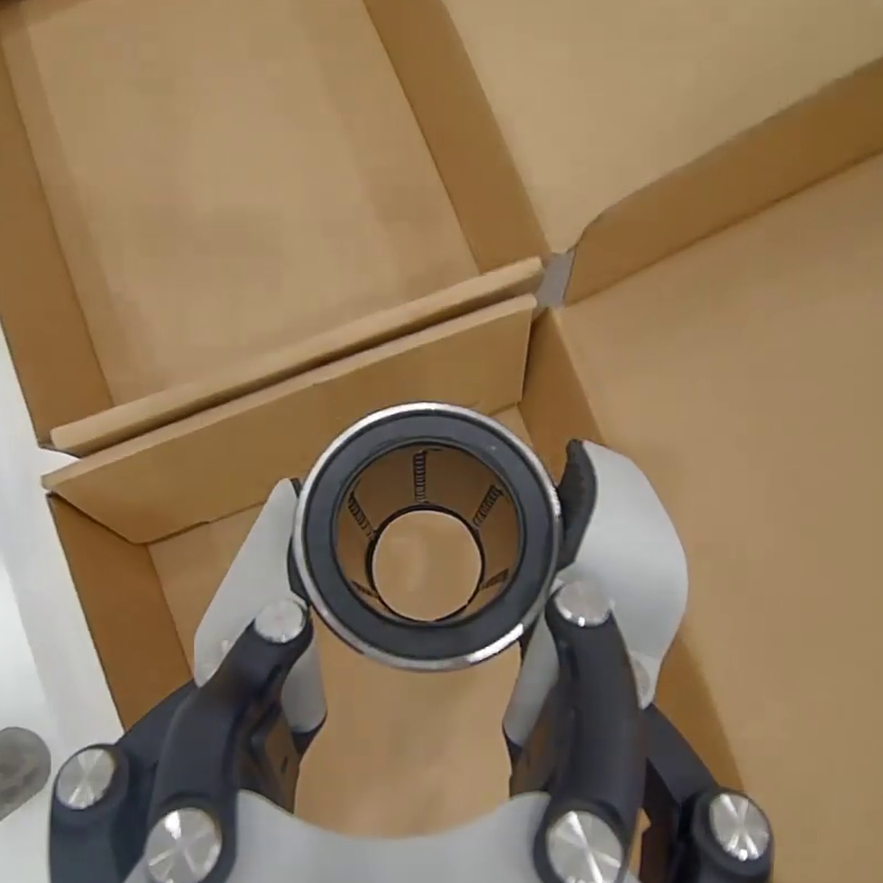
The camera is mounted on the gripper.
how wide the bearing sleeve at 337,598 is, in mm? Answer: It's about 48 mm across.
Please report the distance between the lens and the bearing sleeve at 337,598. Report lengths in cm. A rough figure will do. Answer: It's roughly 9 cm from the lens.
